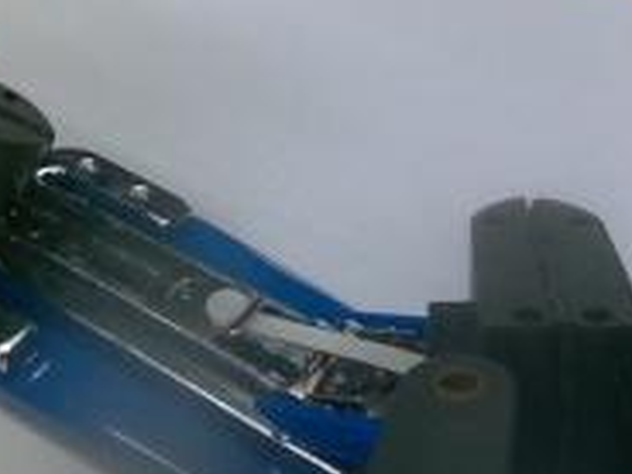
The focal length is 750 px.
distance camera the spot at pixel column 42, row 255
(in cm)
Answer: 16.5 cm.
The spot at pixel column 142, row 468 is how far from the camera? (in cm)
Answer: 14.9 cm.
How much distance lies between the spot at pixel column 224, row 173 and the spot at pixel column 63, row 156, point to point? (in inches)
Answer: 1.7 in.
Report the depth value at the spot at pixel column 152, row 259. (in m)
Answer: 0.159 m.
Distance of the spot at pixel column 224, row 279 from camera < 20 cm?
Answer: Yes.
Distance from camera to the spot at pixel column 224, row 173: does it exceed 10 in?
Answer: No.
